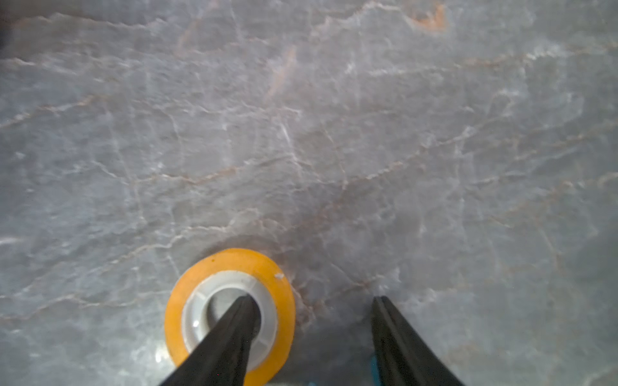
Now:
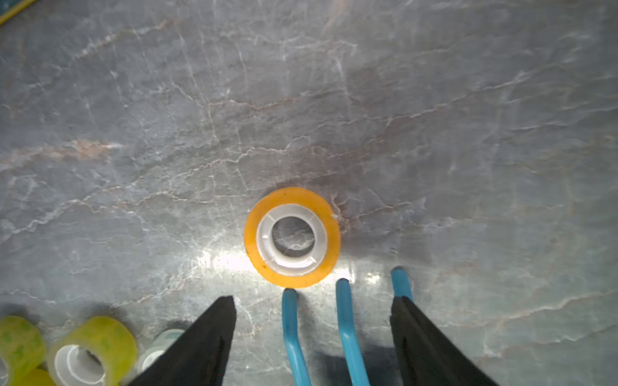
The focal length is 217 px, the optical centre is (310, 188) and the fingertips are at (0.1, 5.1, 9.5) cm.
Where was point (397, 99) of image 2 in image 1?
[350, 161]
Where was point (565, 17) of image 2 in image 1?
[493, 78]
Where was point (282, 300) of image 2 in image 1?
out of view
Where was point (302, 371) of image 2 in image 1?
out of view
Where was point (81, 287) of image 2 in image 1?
out of view
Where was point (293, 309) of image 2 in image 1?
out of view
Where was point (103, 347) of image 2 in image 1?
out of view
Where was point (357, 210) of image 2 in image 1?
[322, 293]
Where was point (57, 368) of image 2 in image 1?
out of view
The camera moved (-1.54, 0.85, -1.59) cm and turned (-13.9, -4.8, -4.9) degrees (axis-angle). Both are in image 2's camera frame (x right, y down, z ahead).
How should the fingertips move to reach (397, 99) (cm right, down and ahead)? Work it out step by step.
In image 1: (350, 161)
Lens distortion: small
Without the rotation = (350, 161) rotated by (13.9, 4.8, 4.9) degrees = (377, 108)
Shift in x = 377 - 397 = -20 px
Pixels from centre = 377 - 310 = 67 px
Depth = (focal length × move right - pixels from centre × move ahead) / shift = (217 × (-1.54) - 67 × (-1.59)) / (-20) = (-334.18 - (-106.53)) / (-20) = -227.65 / (-20) = 11.4 cm
Right of the camera ≈ 4.5 cm
Down from the camera ≈ -4.3 cm
Offset = (right, down, depth) - fingertips = (4.5, -4.3, 11.4) - (0.1, 5.1, 9.5) = (4.4, -9.4, 1.9) cm
Between the fingers? no
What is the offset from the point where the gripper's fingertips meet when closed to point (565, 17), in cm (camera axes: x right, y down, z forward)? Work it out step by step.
In image 1: (493, 78)
Lens distortion: small, but non-square pixels can throw off triangulation
Depth ≈ 9.8 cm
Right of the camera ≈ 11.6 cm
Down from the camera ≈ -7.3 cm
Offset = (right, down, depth) - fingertips = (11.6, -7.3, 9.8) - (0.1, 5.1, 9.5) = (11.5, -12.4, 0.3) cm
Between the fingers? no
